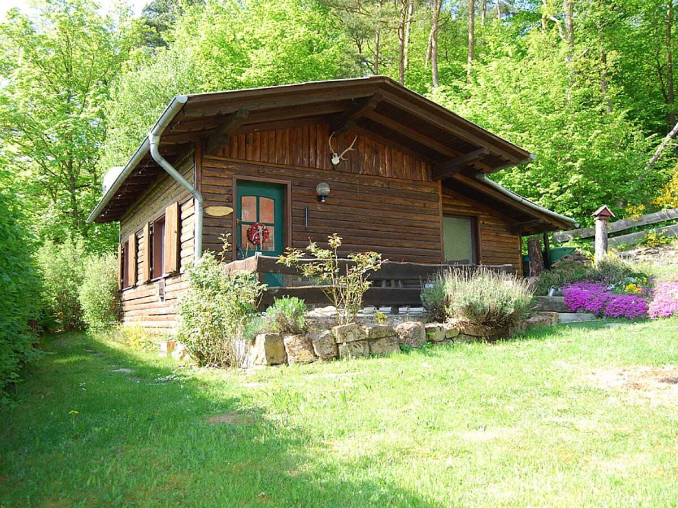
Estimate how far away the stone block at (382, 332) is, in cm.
718.8
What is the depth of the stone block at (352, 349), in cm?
698.4
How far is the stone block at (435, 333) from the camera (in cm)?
780.5
